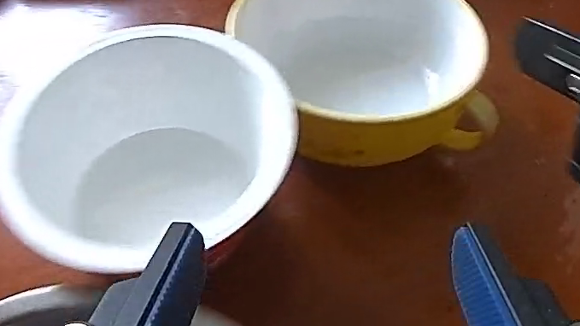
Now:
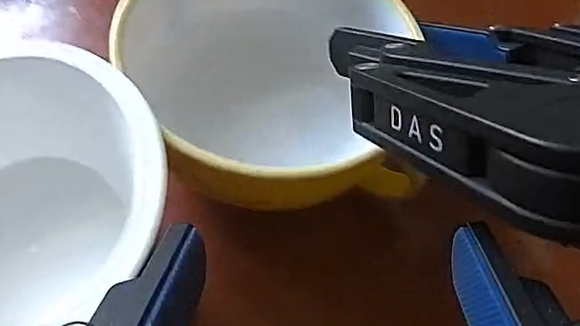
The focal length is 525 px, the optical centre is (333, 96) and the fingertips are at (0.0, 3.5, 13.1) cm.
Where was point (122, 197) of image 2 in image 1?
[246, 156]
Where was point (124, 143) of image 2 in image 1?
[255, 103]
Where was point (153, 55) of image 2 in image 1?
[266, 47]
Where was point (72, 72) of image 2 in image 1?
[207, 48]
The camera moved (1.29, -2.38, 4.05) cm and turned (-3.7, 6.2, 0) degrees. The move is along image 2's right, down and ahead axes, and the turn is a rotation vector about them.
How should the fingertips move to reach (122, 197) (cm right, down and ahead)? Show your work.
Match in image 1: (246, 156)
Lens distortion: too large to triangulate
Depth by eye ≈ 17.0 cm
Right of the camera ≈ -7.3 cm
Down from the camera ≈ 3.5 cm
From the fingertips = (right, down, depth) - fingertips = (-7.3, 3.5, 17.0) - (0.0, 3.5, 13.1) = (-7.3, 0.0, 3.9) cm
Would closing now pinch that exact spot? no
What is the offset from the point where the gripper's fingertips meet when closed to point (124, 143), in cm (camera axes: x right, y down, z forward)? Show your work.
Match in image 1: (255, 103)
Lens distortion: significant, but it mostly cancels in the depth
With the camera's turn undone = (255, 103) rotated by (3.7, -6.2, 0) degrees = (196, 69)
Shift in y = 69 - 143 = -74 px
Pixels from centre = 69 - 96 = -27 px
Depth = (focal length * move down - pixels from centre * move ahead) / shift = (525 * (-2.38) - (-27) * 4.05) / (-74) = (-1249.5 - (-109.35)) / (-74) = -1140.15 / (-74) = 15.4 cm
Right of the camera ≈ -6.5 cm
Down from the camera ≈ 1.5 cm
From the fingertips = (right, down, depth) - fingertips = (-6.5, 1.5, 15.4) - (0.0, 3.5, 13.1) = (-6.5, -2.0, 2.3) cm
Would closing now pinch that exact spot? no
